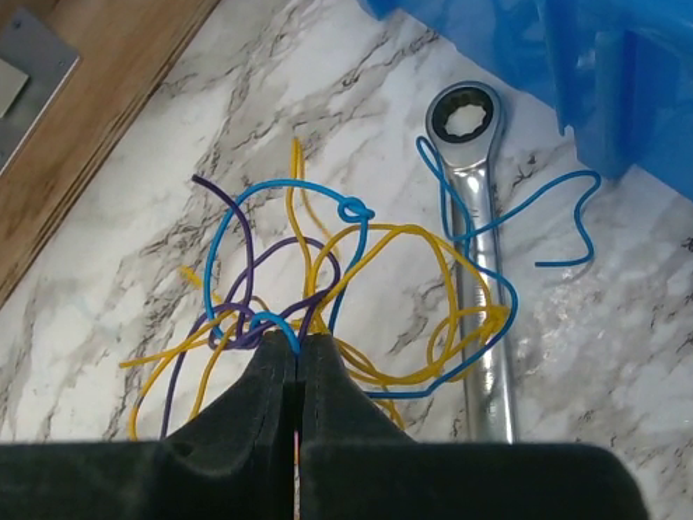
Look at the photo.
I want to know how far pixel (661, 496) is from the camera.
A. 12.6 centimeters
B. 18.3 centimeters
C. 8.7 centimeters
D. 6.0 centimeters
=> B
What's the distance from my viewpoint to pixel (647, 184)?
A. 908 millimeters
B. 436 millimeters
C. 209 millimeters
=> C
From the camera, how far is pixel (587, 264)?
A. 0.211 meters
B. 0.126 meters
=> A
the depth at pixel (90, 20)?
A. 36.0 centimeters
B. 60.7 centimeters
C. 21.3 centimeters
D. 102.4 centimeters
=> A
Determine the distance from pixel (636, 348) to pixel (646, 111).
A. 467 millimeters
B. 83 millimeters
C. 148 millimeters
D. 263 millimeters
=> B
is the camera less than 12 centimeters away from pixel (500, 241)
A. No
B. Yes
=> A
